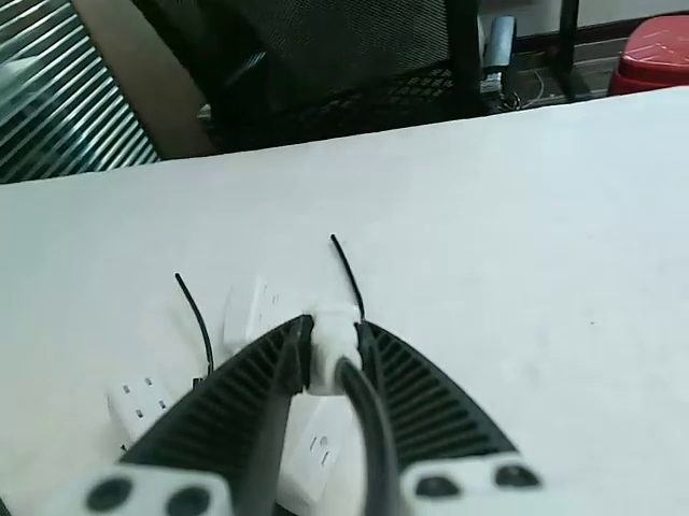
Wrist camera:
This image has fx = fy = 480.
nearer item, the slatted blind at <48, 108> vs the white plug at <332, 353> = The white plug
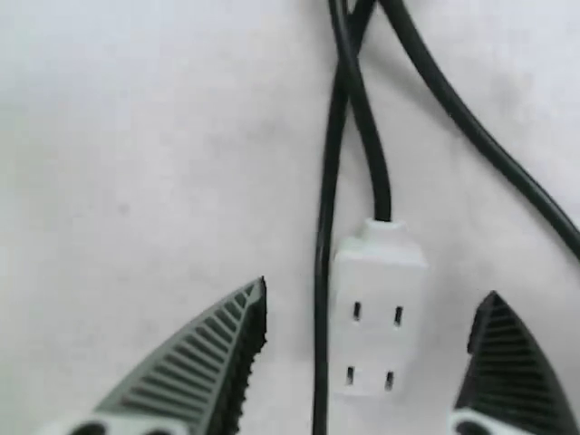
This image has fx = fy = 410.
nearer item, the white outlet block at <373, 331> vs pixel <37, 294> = The white outlet block at <373, 331>
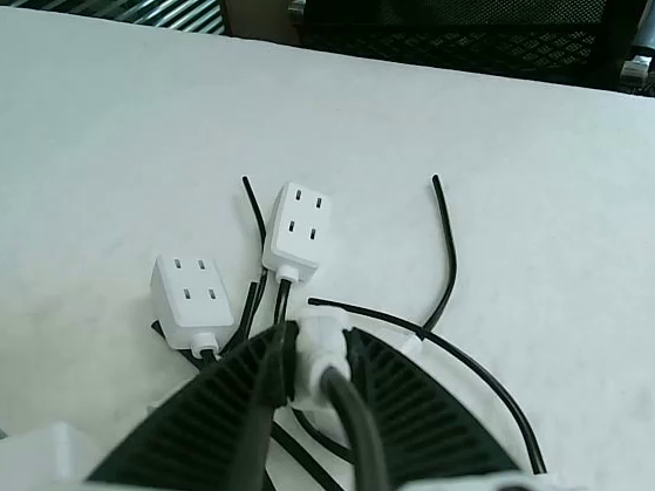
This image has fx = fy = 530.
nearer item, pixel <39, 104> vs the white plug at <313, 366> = The white plug at <313, 366>
